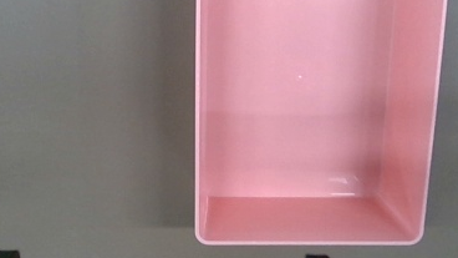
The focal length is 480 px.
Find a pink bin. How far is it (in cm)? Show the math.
Position in the image: (321, 29)
Endpoints: (197, 85), (437, 87)
Apparent size = √((437 - 197)² + (87 - 85)²) = 240 px
Real size ≈ 25.6 cm
Depth = focal length · real size / apparent size = 480 · 25.6 / 240 = 51.2 cm
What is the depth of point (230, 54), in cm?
56.6
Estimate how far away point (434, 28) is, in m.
0.468
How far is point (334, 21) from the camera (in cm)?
55.8
